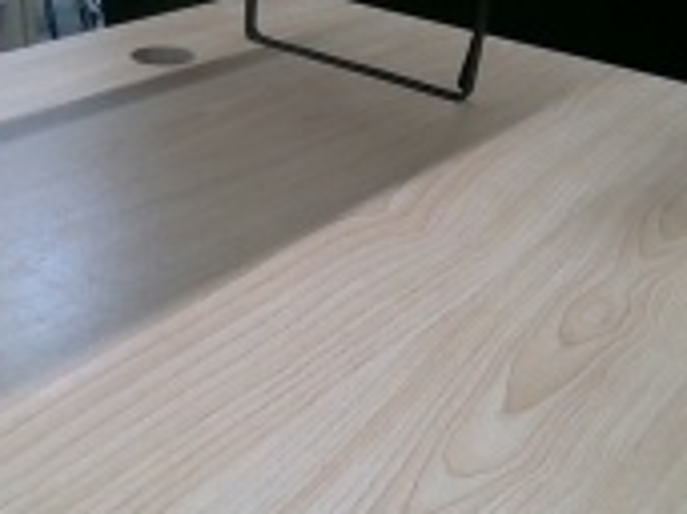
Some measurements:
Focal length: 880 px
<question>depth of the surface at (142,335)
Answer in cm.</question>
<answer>Roughly 33.6 cm from the viewpoint.</answer>
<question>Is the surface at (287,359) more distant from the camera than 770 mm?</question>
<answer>No.</answer>
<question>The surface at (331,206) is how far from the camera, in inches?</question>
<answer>17.7 in from the camera.</answer>
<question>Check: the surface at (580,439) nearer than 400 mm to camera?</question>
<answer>Yes.</answer>
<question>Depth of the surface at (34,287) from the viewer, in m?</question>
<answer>The depth is 0.356 m.</answer>
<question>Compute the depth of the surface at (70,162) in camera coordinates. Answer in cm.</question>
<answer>It's roughly 47.0 cm from the lens.</answer>
